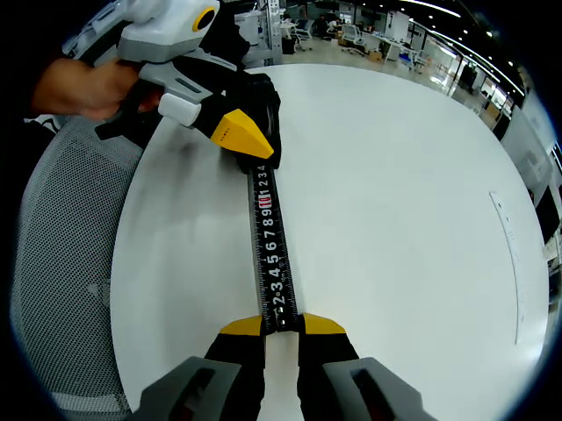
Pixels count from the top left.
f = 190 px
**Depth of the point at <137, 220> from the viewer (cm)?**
16.4 cm

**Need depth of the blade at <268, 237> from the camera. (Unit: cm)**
12.8 cm

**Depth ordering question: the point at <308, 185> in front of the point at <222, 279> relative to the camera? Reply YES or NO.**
NO

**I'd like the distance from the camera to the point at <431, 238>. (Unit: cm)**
13.9 cm

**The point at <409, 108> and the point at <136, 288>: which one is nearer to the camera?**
the point at <136, 288>

